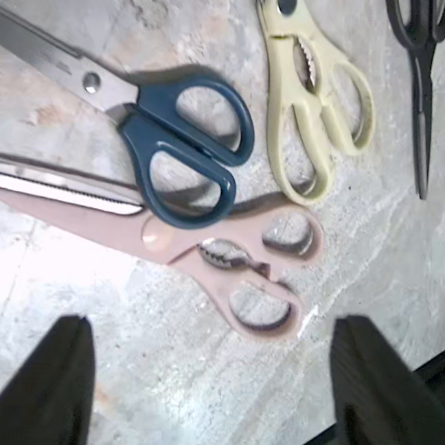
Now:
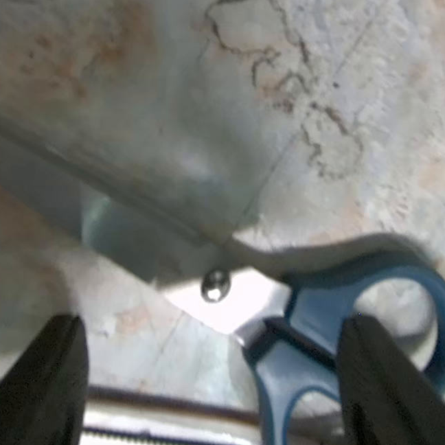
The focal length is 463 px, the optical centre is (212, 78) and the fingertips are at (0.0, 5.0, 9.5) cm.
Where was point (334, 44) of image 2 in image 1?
out of view
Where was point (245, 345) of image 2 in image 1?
[116, 122]
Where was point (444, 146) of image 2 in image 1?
[217, 10]
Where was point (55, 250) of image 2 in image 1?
out of view
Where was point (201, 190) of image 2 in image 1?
[75, 32]
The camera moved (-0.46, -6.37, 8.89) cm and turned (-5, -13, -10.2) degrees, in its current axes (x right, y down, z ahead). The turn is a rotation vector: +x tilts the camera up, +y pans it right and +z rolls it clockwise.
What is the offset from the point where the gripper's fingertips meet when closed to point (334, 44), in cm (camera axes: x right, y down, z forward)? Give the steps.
Match in image 1: out of view, so can't triangulate
Depth ≈ 10.8 cm
Right of the camera = (x − centre x) × depth ÷ focal length = (334 − 212) × 10.8 ÷ 463 = 2.8 cm
Down from the camera = (y − centre y) × depth ÷ focal length = (44 − 78) × 10.8 ÷ 463 = -0.8 cm
Offset = (right, down, depth) − fingertips = (2.8, -0.8, 10.8) − (0.0, 5.0, 9.5) = (2.8, -5.8, 1.3) cm
Between the fingers? no
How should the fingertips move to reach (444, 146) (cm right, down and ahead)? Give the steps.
Match in image 1: (217, 10)
Lens distortion: small
Without the rotation = (217, 10) rotated by (5, 13, 10.2) degrees = (341, -23)
Shift in y = -23 − 146 = -169 px
Pixels from centre = -23 − 78 = -101 px
Depth = (focal length × move down − pixels from centre × move ahead) ÷ shift = (463 × (-6.37) − (-101) × 8.89) ÷ (-169) = (-2949.31 − (-897.89)) ÷ (-169) = -2051.42 ÷ (-169) = 12.1 cm
Right of the camera = (x − centre x) × depth ÷ focal length = (444 − 212) × 12.1 ÷ 463 = 6.1 cm
Down from the camera = (y − centre y) × depth ÷ focal length = (146 − 78) × 12.1 ÷ 463 = 1.8 cm
Offset = (right, down, depth) − fingertips = (6.1, 1.8, 12.1) − (0.0, 5.0, 9.5) = (6.1, -3.2, 2.6) cm
Between the fingers? no
